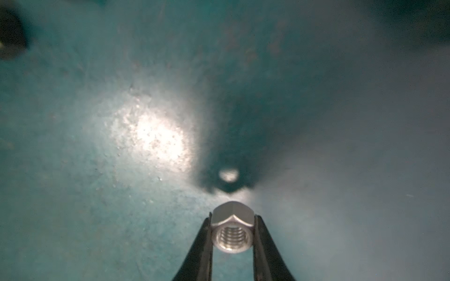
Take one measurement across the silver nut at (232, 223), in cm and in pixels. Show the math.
True size: about 2.8 cm
Opposite edges: (232, 201), (232, 253)
Size in pixels = 253 - 201 = 52 px
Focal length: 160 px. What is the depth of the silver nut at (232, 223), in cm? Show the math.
Distance from the camera = focal length * true size / size in pixels = 160 * 2.8 / 52 = 8.6 cm
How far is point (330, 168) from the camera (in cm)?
11.1
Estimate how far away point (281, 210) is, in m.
0.121
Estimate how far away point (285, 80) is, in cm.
9.1
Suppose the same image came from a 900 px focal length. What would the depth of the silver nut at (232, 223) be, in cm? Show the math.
Distance from the camera = focal length * true size / size in pixels = 900 * 2.8 / 52 = 48.5 cm
